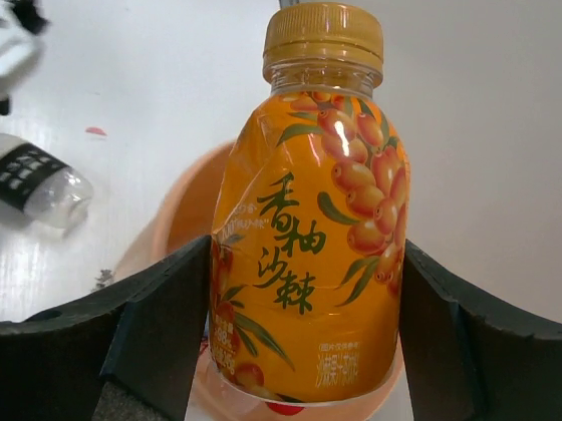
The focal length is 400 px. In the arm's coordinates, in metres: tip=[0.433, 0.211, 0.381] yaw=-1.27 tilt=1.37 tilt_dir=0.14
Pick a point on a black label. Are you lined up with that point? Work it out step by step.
Black label: at (26, 165)
Where the gripper would land, going straight down: (302, 246)
Gap right in the picture ≈ -0.101 m
Gap up in the picture ≈ 0.133 m
Picture right, in the arm's axes = (cos(yaw), sin(yaw)) = (cos(-1.27), sin(-1.27)) = (0.296, -0.955)
Picture up, in the arm's axes = (-sin(yaw), cos(yaw)) = (0.955, 0.296)
Move = gap right × picture right + gap up × picture up = -0.101 × (0.296, -0.955) + 0.133 × (0.955, 0.296) = (0.097, 0.136) m
New position = tip + move = (0.433, 0.211) + (0.097, 0.136) = (0.530, 0.347) m
Distance to move = √(0.097² + 0.136²) = 0.167 m
Lined up (within 0.02 m)? 0.167 ≥ 0.02, so no
